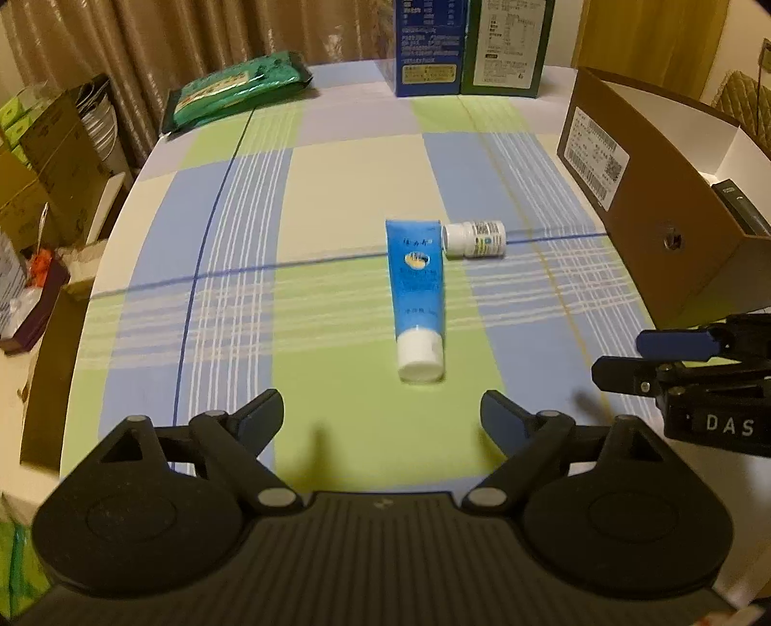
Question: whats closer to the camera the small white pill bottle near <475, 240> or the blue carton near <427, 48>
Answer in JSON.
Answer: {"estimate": "small white pill bottle"}

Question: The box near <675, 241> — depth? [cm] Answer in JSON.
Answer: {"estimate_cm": 19.7}

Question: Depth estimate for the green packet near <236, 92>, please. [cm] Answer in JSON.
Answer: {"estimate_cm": 39.2}

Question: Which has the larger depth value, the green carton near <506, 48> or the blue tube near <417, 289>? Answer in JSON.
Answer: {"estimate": "green carton"}

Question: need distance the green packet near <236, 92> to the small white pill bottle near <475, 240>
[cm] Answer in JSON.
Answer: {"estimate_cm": 38.2}

